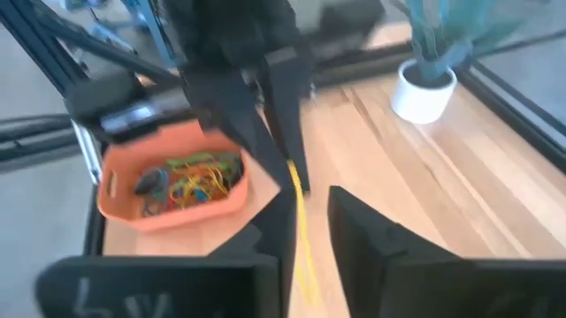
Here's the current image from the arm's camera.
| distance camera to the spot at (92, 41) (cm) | 42.8 |
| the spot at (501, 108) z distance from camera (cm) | 53.6 |
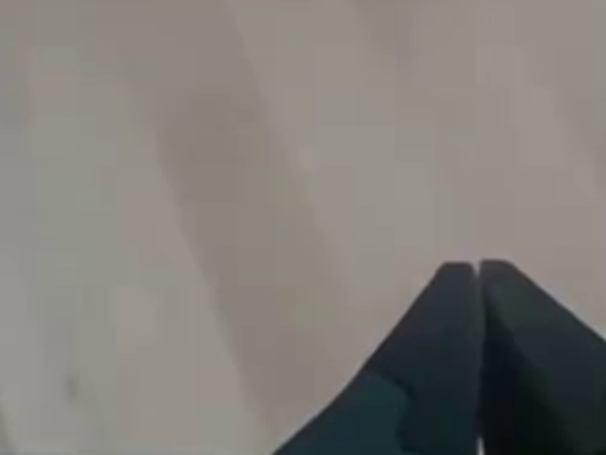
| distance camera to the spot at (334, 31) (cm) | 30.4 |
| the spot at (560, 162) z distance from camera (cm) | 26.9 |
